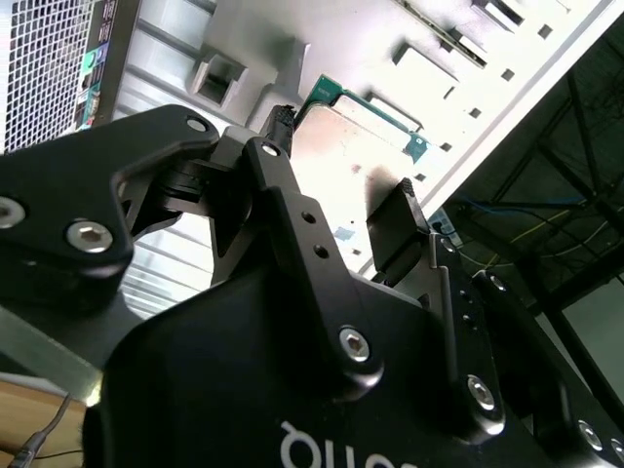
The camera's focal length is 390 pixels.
Relative to the camera, is pixel <523, 293> nearer than pixel <262, 35>?
A. No B. Yes
Answer: A. No
How far is pixel <221, 59> from me, looking through this camera?
A. 57 cm B. 32 cm
Answer: B. 32 cm
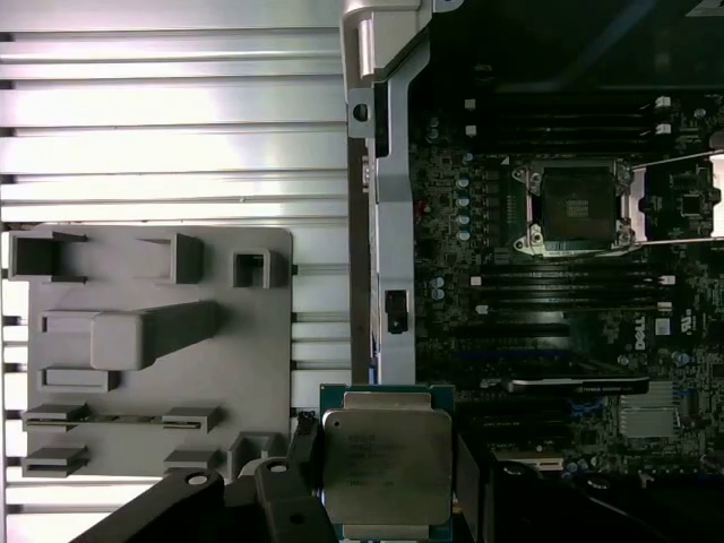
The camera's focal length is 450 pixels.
Relative to the camera, is pixel <390, 369> nearer than pixel <166, 248>?
A. No B. Yes
Answer: B. Yes
How far is pixel <171, 96> from me, looking through this camera?
A. 63 cm B. 108 cm C. 37 cm D. 184 cm
Answer: C. 37 cm
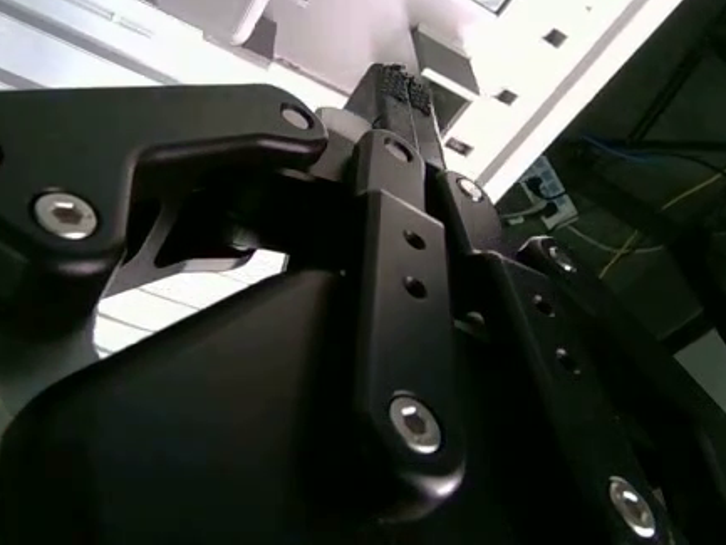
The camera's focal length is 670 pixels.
Relative to the camera, is pixel <723, 213> nearer than pixel <232, 134>?
A. No B. Yes
Answer: A. No
How far is pixel <498, 176> from me, looking through this camera?
A. 25 cm B. 40 cm
Answer: B. 40 cm
